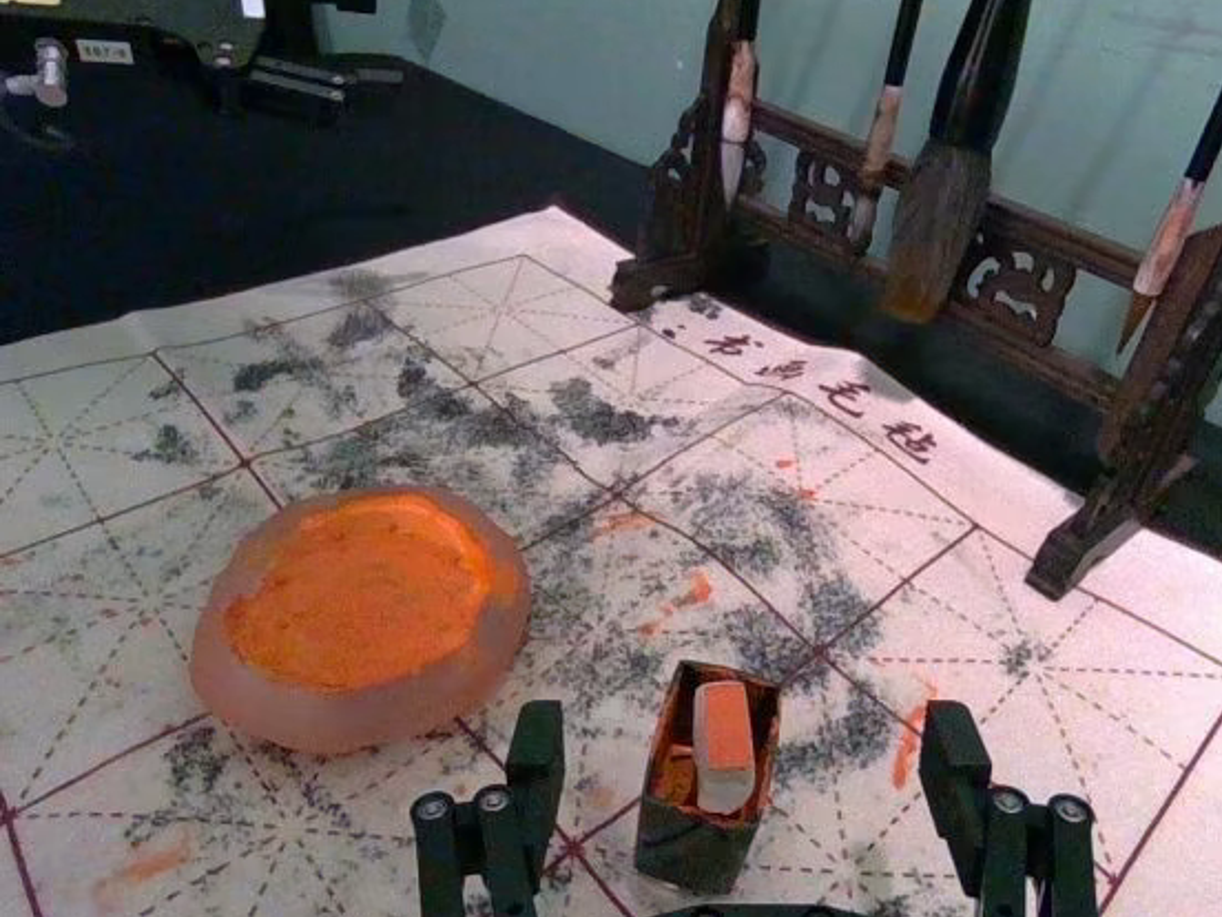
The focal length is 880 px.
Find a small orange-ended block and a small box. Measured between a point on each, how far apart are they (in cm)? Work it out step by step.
Small orange-ended block: pixel (725, 763), depth ≈ 16.5 cm
Small box: pixel (691, 849), depth ≈ 19.7 cm
Gap in the image plane ≈ 3.2 cm
Depth gap = 19.7 - 16.5 = 3.2 cm
Straight-line distance = √(gap in the image plane² + depth gap²) = √(3.2² + 3.2²) = 4.5 cm
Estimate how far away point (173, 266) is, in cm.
44.3
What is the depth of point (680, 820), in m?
0.190
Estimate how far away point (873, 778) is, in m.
0.244
